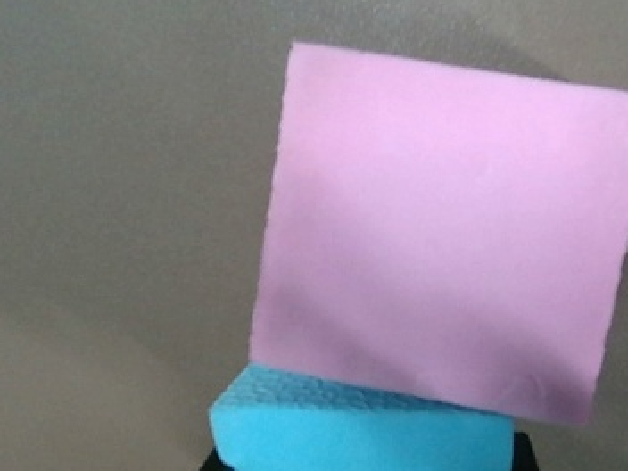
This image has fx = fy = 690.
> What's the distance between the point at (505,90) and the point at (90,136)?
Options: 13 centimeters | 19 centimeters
13 centimeters
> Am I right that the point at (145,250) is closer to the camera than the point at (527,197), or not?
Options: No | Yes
No
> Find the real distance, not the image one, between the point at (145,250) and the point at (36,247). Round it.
3 centimeters
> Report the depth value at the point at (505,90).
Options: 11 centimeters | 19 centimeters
11 centimeters
